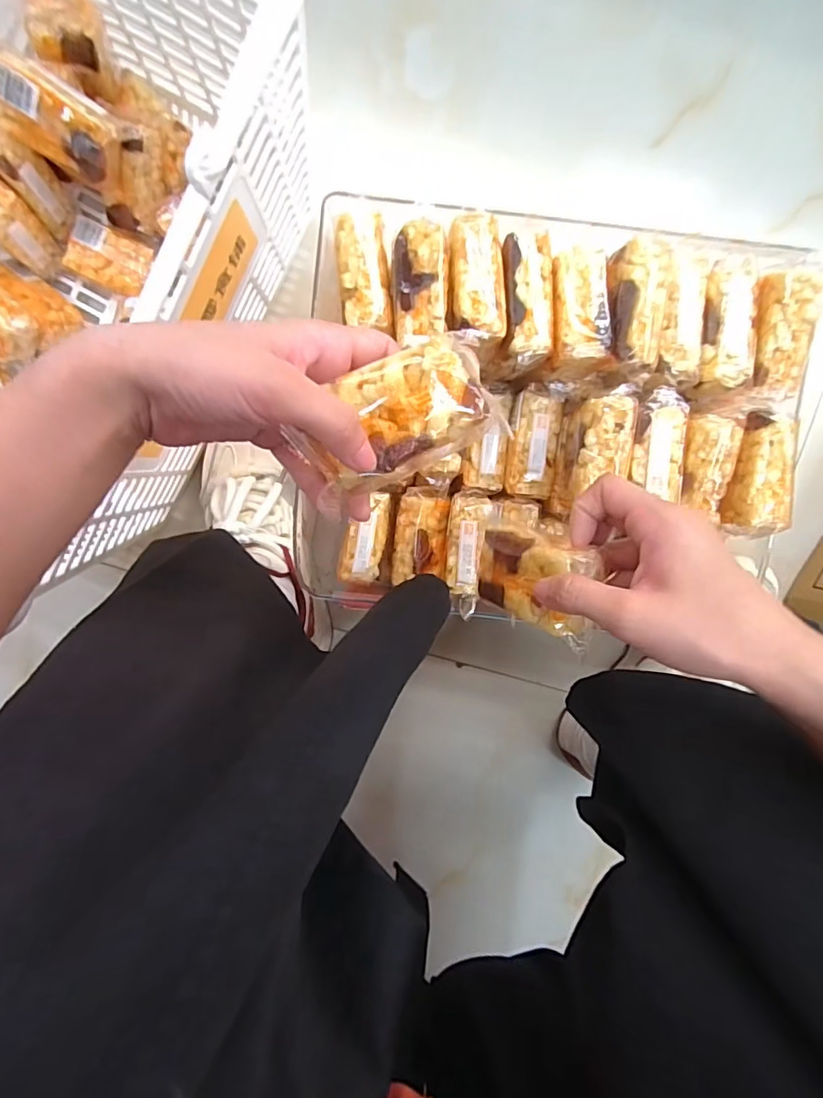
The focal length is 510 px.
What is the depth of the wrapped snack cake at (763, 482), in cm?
34.0
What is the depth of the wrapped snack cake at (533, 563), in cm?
29.1
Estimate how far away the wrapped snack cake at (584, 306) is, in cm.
33.6
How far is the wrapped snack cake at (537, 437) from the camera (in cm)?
38.9
